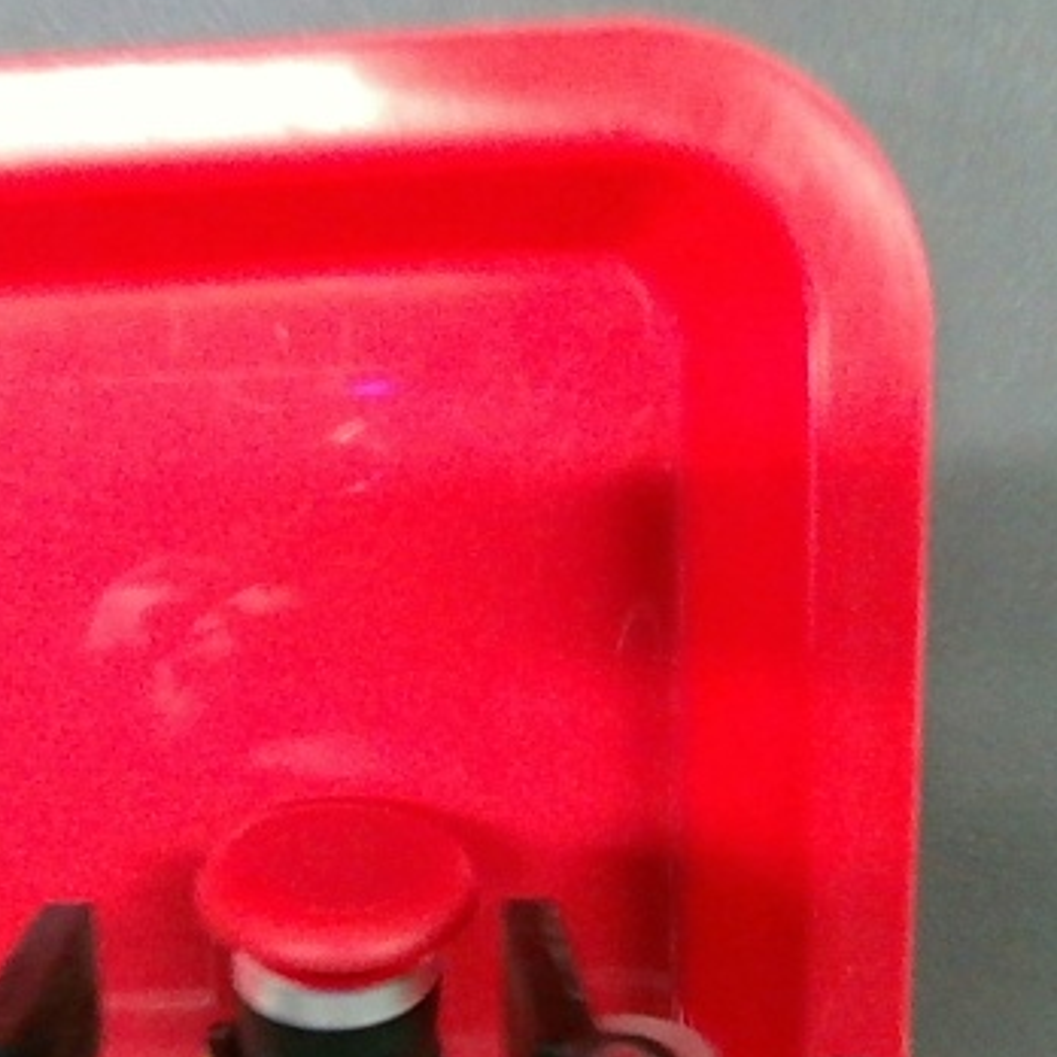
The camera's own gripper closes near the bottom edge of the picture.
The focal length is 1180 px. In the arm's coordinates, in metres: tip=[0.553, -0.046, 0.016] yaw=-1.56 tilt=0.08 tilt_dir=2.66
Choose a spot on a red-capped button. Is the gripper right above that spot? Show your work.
Red-capped button: at (338, 891)
Going straight down, the gripper lands at: (300, 1010)
Offset right in the picture ≈ 0.006 m
Offset up in the picture ≈ 0.020 m
Picture right, in the arm's axes = (cos(yaw), sin(yaw)) = (cos(-1.56), sin(-1.56)) = (0.011, -1.000)
Picture up, in the arm's axes = (-sin(yaw), cos(yaw)) = (1.000, 0.011)
Move = offset right × picture right + offset up × picture up = 0.006 × (0.011, -1.000) + 0.020 × (1.000, 0.011) = (0.020, -0.006) m
Goal = tip + move = (0.553, -0.046) + (0.020, -0.006) = (0.573, -0.052) m
Length of the move = √(0.020² + (-0.006)²) = 0.021 m
Lined up (within 0.02 m)? 0.021 ≥ 0.02, so no
